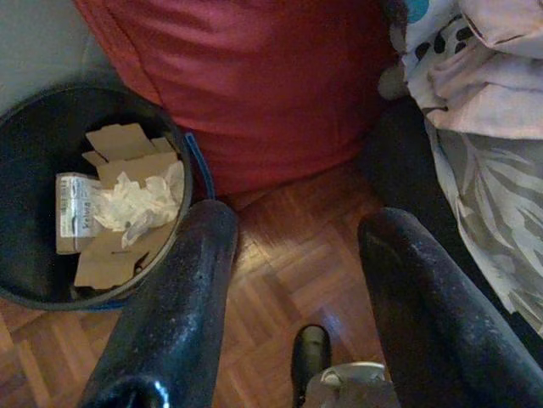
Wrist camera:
The spot at (75, 365) appears at a camera distance of 63.9 centimetres.
Judging by eye, the spot at (136, 37) is 32.1 centimetres from the camera.
Of the spot at (428, 236) and the spot at (163, 74), the one sitting further away is the spot at (163, 74).
Judging by eye, the spot at (254, 284) is 66.6 centimetres from the camera.
The camera sees the spot at (503, 37) at a depth of 25.9 centimetres.
The distance from the camera to the spot at (249, 30) is 35.0 centimetres.
The spot at (503, 37) and the spot at (136, 37) sit about 31.4 centimetres from each other.
